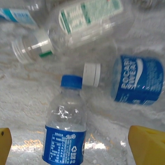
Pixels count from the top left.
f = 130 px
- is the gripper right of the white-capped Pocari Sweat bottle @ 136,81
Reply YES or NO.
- NO.
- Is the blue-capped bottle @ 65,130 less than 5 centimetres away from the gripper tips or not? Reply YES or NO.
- NO.
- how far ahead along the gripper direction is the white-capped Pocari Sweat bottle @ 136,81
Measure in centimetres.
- 6.3 centimetres.
